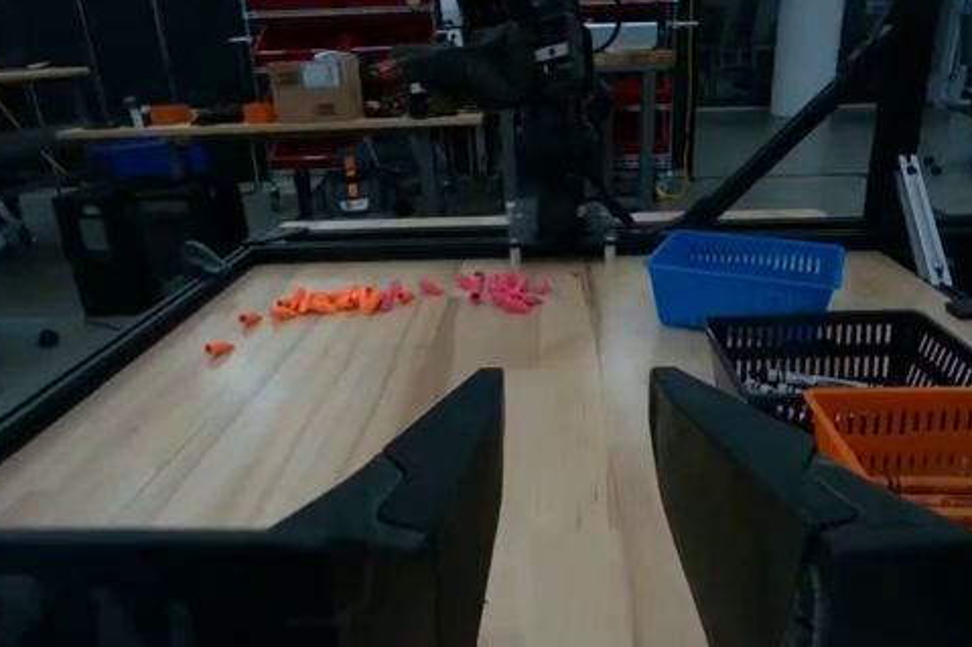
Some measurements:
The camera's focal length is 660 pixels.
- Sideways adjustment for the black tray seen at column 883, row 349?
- right by 23.5 cm
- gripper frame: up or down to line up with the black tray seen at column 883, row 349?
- down
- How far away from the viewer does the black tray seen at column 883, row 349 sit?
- approximately 45.7 cm
